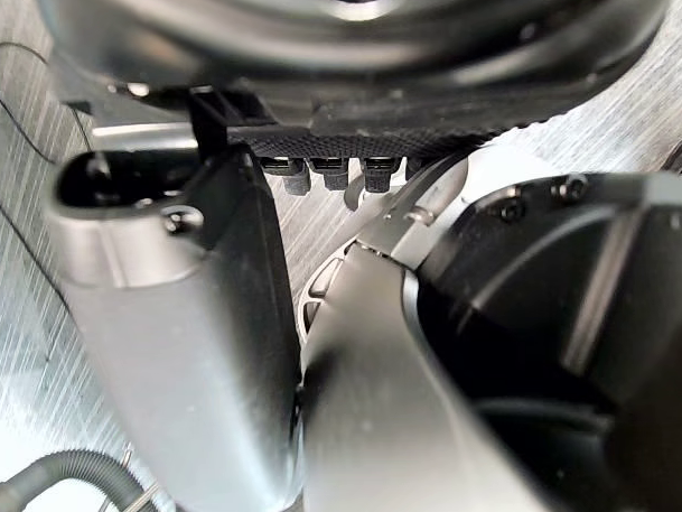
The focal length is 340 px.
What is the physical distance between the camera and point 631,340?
0.075 metres

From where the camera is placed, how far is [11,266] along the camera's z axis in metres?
0.935

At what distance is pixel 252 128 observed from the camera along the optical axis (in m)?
0.063

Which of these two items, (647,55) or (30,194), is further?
(30,194)

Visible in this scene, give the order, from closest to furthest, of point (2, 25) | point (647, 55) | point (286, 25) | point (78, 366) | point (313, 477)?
point (286, 25), point (313, 477), point (647, 55), point (2, 25), point (78, 366)

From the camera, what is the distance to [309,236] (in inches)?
28.00

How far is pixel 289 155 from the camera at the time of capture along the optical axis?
9.6 centimetres

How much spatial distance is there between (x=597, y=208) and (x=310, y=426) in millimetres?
85

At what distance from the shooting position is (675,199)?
7.8 cm

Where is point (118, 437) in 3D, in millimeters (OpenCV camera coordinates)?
(-681, 555, 1060)

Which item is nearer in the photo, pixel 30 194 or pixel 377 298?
pixel 377 298

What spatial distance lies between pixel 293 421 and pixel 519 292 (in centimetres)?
6.3

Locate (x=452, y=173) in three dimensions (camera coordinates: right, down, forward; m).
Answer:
(0.034, -0.025, 0.104)

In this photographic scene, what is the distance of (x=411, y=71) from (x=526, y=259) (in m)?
0.060

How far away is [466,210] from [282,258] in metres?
0.059

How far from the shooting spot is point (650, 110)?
19.74 inches

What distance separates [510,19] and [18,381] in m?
1.534

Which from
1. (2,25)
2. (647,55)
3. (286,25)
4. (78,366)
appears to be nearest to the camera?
(286,25)

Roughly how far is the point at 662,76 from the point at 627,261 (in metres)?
0.636

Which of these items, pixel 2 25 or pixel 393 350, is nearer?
pixel 393 350

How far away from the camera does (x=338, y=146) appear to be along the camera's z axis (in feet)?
0.288

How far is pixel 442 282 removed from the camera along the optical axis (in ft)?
0.305

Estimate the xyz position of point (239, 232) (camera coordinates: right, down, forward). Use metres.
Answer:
(-0.016, -0.004, 0.055)
